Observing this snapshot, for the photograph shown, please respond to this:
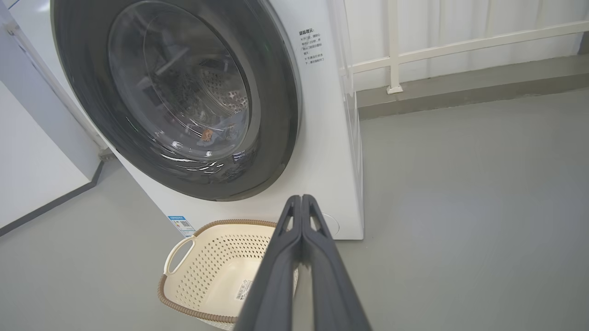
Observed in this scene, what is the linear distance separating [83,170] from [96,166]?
12.0 centimetres

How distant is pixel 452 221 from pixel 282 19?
560 millimetres

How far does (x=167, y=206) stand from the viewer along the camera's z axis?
624mm

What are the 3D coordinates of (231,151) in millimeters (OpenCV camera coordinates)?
(-125, -30, 454)

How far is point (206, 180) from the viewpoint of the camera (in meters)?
0.474

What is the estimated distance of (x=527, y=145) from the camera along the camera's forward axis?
0.664 m

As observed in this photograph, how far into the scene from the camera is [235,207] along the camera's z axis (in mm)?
555

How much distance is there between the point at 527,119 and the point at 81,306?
1.592 metres

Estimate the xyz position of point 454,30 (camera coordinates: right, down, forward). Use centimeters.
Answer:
(67.1, -56.6, 90.7)

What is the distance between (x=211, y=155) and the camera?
1.598ft

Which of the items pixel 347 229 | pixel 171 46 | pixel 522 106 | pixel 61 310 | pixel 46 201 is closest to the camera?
pixel 171 46

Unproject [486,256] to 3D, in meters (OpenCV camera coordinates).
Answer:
(0.386, 0.182, 0.437)

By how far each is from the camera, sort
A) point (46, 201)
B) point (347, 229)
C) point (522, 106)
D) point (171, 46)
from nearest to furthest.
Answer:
point (171, 46)
point (347, 229)
point (522, 106)
point (46, 201)

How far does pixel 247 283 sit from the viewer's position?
550 mm

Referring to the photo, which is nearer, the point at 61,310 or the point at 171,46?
the point at 171,46

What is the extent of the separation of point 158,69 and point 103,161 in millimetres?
1606

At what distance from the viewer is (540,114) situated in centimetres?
77.5

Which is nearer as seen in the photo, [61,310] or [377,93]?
[61,310]

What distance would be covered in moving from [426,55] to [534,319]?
3.192ft

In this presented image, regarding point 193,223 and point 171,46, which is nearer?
point 171,46

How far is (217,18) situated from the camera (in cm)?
29.8

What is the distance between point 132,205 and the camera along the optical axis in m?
1.045

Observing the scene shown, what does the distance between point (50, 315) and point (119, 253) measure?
9.39 inches
